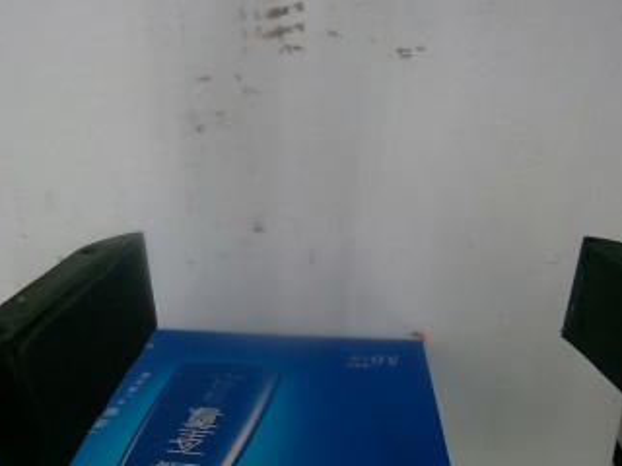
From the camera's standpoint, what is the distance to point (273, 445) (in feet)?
0.667

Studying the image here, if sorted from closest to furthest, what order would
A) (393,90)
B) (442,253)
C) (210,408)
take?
1. (210,408)
2. (393,90)
3. (442,253)

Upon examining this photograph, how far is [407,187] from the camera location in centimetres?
27.3

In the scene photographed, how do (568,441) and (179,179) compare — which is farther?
(568,441)

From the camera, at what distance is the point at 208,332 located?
1.037 ft

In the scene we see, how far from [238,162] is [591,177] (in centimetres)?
22.5

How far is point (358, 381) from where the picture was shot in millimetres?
253

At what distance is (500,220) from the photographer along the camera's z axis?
0.891 feet

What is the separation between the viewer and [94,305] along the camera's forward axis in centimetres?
7.3

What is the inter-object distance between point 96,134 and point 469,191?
25.2 cm

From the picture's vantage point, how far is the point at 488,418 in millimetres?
311

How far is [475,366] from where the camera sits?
0.989 ft

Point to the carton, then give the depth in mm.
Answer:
(284, 402), 235 mm

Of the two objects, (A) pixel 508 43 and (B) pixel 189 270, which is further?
(B) pixel 189 270

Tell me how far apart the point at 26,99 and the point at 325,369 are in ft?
0.888

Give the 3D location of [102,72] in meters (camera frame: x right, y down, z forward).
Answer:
(-0.137, -0.105, 0.277)

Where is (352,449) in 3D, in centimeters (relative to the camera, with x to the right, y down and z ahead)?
(2.0, 10.4, 20.1)

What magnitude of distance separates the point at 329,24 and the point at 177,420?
240mm
